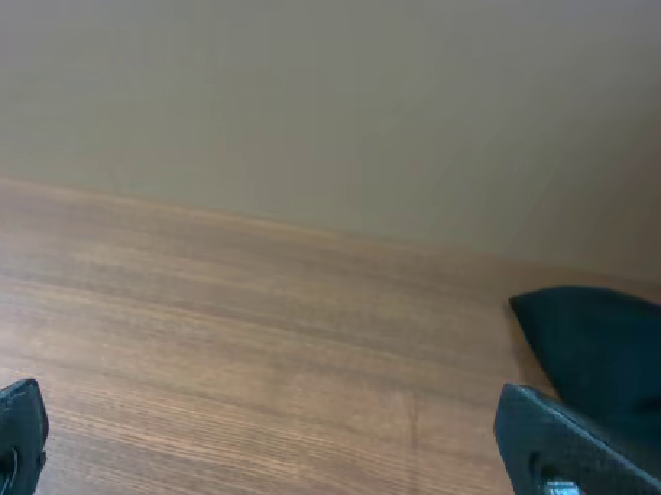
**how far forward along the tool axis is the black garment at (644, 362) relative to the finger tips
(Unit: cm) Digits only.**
20.1

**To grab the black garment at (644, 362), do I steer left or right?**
right

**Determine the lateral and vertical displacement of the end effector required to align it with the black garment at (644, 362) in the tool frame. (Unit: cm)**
26.5 to the right / 15.7 down

